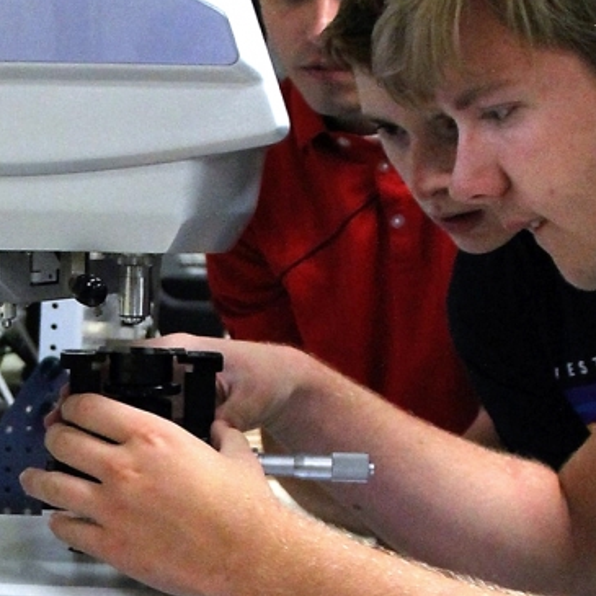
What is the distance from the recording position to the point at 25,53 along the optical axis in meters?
0.50

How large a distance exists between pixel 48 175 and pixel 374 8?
443 mm

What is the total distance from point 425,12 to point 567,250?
181mm

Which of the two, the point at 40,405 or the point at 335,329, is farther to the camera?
the point at 335,329

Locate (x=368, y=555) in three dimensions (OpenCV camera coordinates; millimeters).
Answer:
(36, 135, 548)

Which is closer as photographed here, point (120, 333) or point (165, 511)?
point (165, 511)

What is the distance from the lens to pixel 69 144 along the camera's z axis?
0.51 m

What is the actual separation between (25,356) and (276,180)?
0.58m

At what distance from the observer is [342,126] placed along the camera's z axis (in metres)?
1.32

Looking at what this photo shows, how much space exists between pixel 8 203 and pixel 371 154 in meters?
0.82

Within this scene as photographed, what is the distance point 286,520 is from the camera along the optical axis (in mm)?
547

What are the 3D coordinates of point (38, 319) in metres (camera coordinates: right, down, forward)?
(-0.42, 0.03, 1.64)

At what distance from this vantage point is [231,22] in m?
0.51

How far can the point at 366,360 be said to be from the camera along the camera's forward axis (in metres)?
1.29

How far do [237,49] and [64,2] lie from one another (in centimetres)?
9

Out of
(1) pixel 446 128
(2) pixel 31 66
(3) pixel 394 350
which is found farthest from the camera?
(3) pixel 394 350

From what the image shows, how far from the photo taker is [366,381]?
1303mm

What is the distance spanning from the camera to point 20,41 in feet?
1.63

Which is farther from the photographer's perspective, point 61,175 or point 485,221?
point 485,221

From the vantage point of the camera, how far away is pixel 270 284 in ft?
4.41

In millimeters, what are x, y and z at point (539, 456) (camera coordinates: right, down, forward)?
(257, 168, 1128)

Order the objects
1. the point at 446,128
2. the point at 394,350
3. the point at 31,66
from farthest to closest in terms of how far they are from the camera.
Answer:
1. the point at 394,350
2. the point at 446,128
3. the point at 31,66

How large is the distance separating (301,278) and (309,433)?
424 mm
